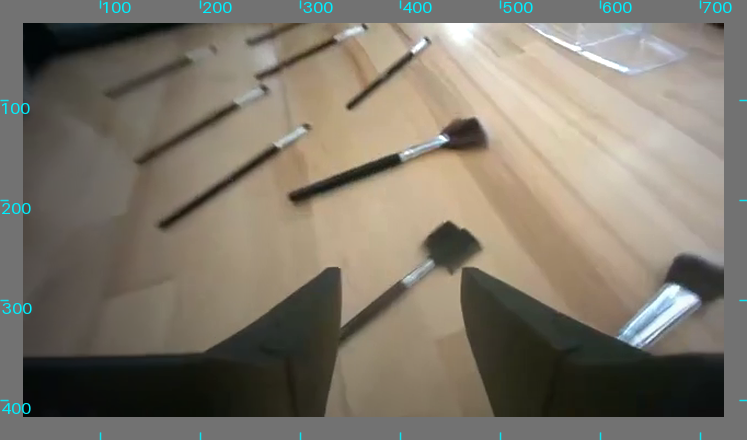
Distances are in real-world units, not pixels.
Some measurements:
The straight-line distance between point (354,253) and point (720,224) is 20.0 centimetres.
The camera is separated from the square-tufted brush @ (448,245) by 20.6 centimetres.
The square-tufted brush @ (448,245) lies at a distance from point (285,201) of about 11.8 centimetres.
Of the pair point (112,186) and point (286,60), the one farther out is point (286,60).
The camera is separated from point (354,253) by 21.3 centimetres.
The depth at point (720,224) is 19.0 centimetres.
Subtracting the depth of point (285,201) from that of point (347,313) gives -6.2 centimetres.
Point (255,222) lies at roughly 24.2 centimetres from the camera.
